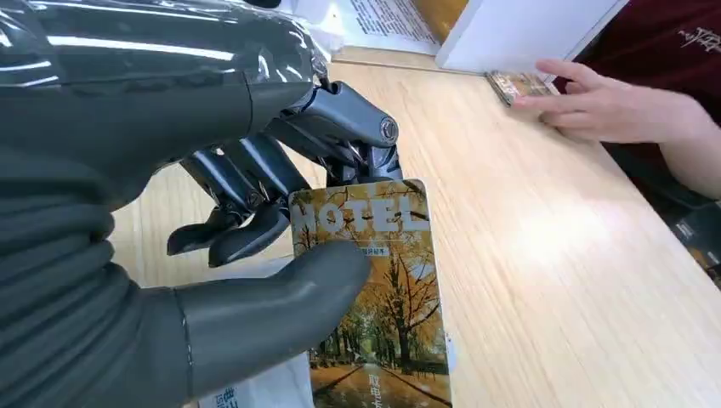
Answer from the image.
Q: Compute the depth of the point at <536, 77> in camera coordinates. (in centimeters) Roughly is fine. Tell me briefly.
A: The range from the camera to the point at <536, 77> is 45 cm.
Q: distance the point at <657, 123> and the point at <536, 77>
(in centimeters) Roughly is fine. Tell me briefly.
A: The real-world distance between the point at <657, 123> and the point at <536, 77> is approximately 14 cm.
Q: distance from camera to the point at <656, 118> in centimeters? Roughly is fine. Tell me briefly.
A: From the viewpoint of this photo, the point at <656, 118> is 38 cm away.
